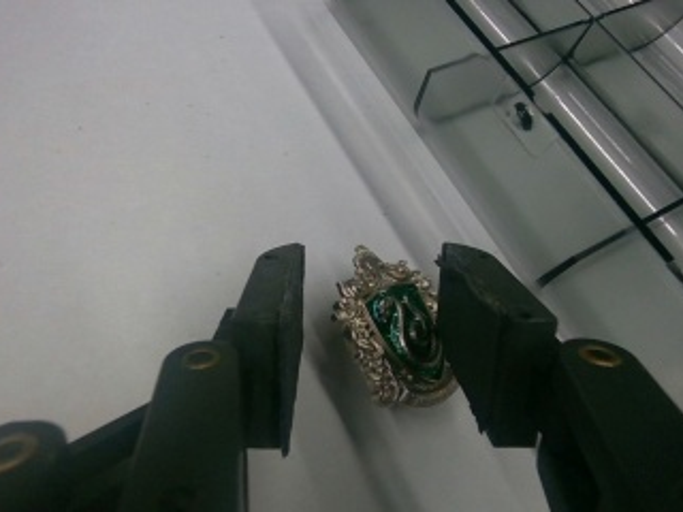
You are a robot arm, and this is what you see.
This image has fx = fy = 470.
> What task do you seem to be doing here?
I seem to be picking up or putting down a small ornate object with my gripper.
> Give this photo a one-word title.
Trinket
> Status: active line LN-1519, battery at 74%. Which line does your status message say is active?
The active line is LN-1519.
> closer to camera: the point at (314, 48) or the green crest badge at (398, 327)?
the green crest badge at (398, 327)
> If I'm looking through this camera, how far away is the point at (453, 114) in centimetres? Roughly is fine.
approx. 14 cm
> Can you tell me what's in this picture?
An ornate silvery trinket with a shiny green centre sits on a white surface between the dark jaws of my gripper, with a clear panel and black wire grid at the upper right.
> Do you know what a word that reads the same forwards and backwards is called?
It's called a palindrome.
